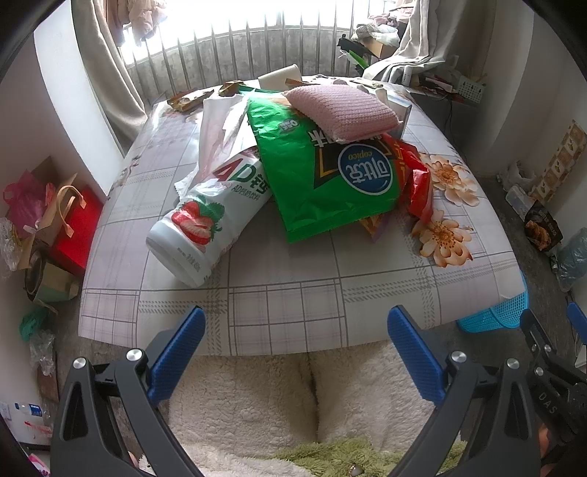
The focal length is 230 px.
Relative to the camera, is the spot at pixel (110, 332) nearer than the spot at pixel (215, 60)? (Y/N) Y
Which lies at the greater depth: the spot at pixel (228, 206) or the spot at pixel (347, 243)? spot at pixel (347, 243)
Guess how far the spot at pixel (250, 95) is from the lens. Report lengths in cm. 22.8
